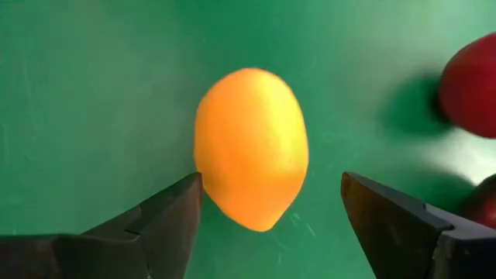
Query: Compute the x-y correction (tool frame, no approach) needed to point the gripper at the yellow plastic lemon at [250, 132]. I need it in mm.
Result: left 12 and up 19
Query: hmm, the red fruit at [467, 89]... left of my hand or right?
Result: right
Query: Along the approach axis only, how far from the fingertips to the red fruit at [467, 89]? I need it in mm. Just the number.
Result: 60
Query: Which way in the onboard image, up or down, gets the tool pointing at the red fruit at [467, 89]?
Result: up
